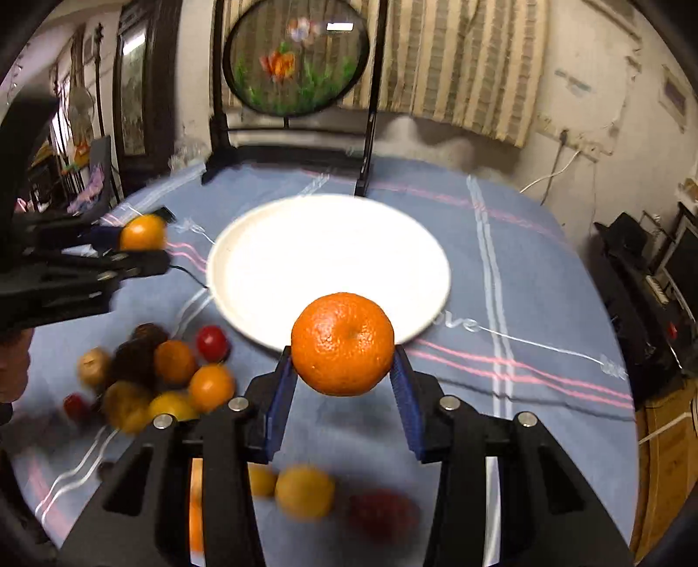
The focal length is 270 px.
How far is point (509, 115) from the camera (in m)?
0.68
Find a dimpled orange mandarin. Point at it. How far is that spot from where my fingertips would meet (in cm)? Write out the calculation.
Where the fingertips would meet: pixel (347, 358), depth ≈ 12.9 cm
Dimpled orange mandarin: pixel (343, 343), depth ≈ 10.0 cm
Forward = object depth - fingertip depth = 10.0 - 12.9 = -2.9 cm
Right of the fingertips ≈ -0.2 cm
Down from the fingertips ≈ -1.4 cm
Total distance = √(forward² + right² + down²) = √((-2.9)² + (-0.2)² + (-1.4)²) = 3.2 cm
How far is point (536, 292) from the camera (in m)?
0.28
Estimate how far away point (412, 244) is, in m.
0.32
